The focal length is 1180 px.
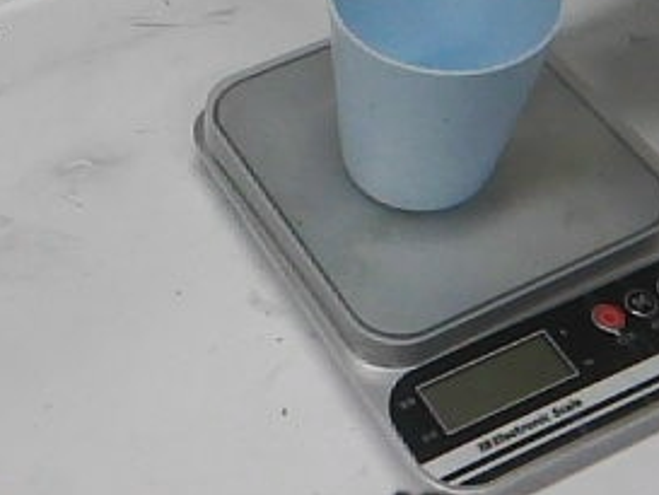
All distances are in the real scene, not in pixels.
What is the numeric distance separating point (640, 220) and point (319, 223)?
117 millimetres

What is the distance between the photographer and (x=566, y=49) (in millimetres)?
557

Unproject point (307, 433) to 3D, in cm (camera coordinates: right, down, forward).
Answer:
(-0.8, 6.7, 42.7)

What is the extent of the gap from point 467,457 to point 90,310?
15.6cm

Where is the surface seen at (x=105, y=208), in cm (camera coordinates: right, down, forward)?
(-9.4, -1.6, 48.9)

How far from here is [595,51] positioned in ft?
1.827

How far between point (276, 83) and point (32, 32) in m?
0.141

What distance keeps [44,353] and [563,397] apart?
0.626 ft

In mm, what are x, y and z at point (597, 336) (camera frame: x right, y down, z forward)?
(95, 32, 434)

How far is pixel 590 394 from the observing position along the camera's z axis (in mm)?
420

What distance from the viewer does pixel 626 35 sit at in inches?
22.22

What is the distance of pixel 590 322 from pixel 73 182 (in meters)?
0.217

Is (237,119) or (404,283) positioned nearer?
(404,283)

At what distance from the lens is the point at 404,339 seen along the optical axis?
413 mm

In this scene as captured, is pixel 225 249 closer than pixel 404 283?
No

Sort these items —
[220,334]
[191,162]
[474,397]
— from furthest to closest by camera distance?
[191,162]
[220,334]
[474,397]

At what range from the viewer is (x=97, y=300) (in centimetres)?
45.9

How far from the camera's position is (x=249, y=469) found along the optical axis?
1.368ft

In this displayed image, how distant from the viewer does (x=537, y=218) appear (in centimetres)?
44.7

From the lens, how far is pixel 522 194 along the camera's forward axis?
453mm

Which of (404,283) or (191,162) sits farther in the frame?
(191,162)

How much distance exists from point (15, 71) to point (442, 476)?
0.277 metres

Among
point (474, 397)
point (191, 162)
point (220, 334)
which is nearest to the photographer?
point (474, 397)
